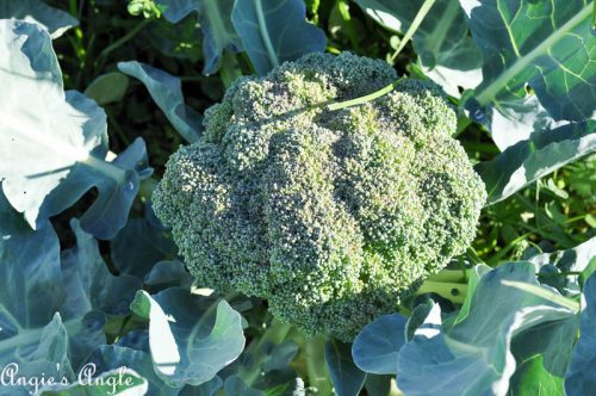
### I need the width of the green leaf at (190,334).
Approximately 63 millimetres

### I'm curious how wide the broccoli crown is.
Approximately 182 millimetres

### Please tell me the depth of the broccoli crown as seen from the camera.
Approximately 652 millimetres

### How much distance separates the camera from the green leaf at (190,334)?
Approximately 676 millimetres

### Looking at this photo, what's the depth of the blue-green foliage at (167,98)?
Approximately 723 millimetres

